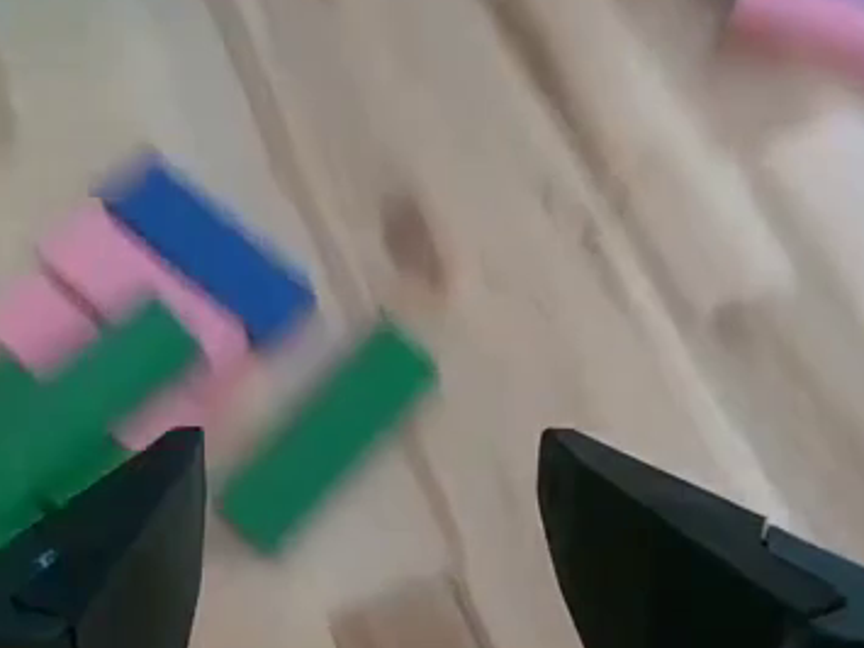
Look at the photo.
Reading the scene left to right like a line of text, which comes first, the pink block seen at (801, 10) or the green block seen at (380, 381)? the green block
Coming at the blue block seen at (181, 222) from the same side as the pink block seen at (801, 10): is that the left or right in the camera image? right
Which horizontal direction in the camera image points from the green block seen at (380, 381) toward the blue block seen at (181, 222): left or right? left
